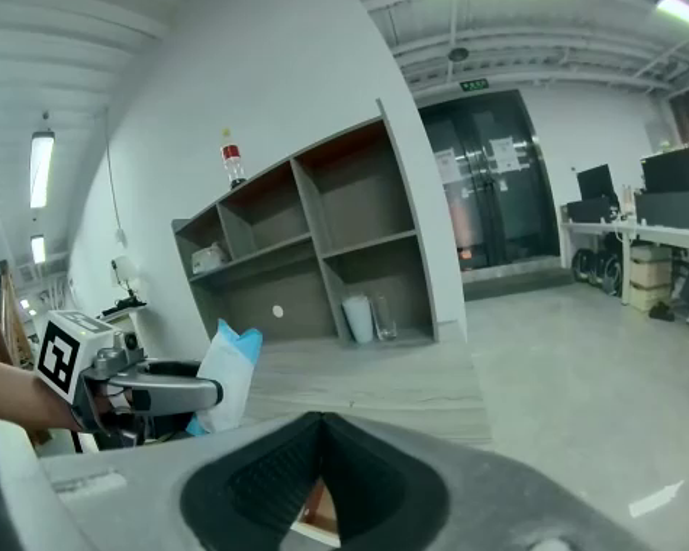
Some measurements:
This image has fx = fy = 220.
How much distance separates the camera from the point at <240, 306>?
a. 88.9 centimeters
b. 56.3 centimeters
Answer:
a
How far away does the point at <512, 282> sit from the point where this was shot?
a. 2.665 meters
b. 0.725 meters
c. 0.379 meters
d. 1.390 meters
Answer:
a
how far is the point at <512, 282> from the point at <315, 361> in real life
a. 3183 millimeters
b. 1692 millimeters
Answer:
a
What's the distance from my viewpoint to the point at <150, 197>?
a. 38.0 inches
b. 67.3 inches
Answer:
a
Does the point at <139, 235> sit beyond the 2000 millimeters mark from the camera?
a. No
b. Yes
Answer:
a
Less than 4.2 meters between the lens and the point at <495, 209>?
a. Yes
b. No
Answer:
a
